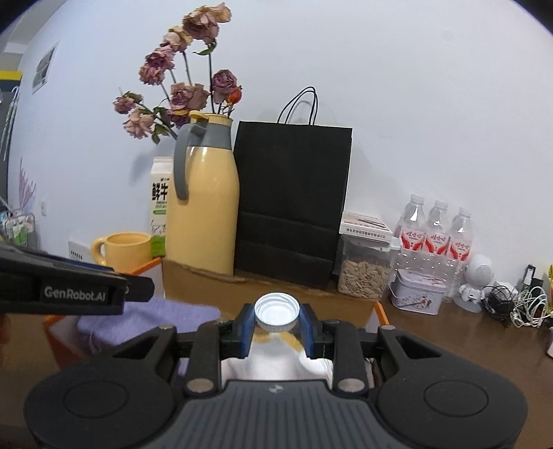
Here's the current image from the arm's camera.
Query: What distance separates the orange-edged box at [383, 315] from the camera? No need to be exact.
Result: About 28 cm
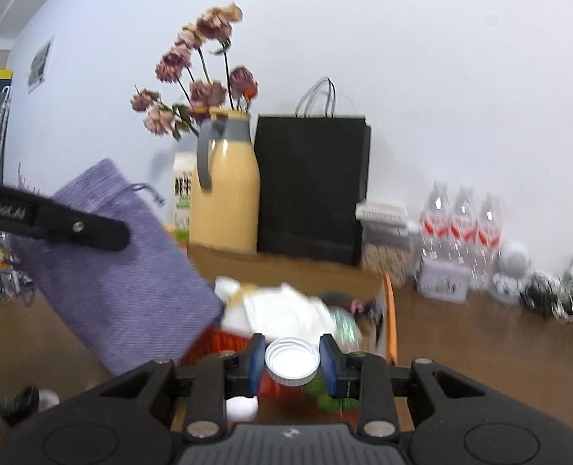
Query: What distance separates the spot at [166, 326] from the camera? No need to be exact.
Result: About 18 cm
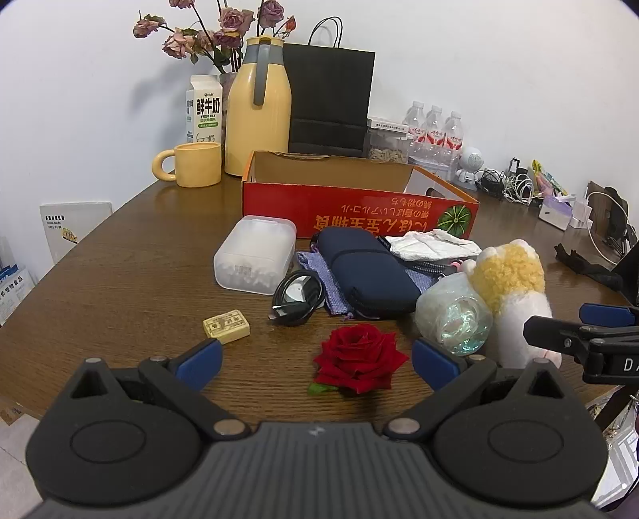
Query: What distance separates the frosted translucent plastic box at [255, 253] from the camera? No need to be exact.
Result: About 26 cm
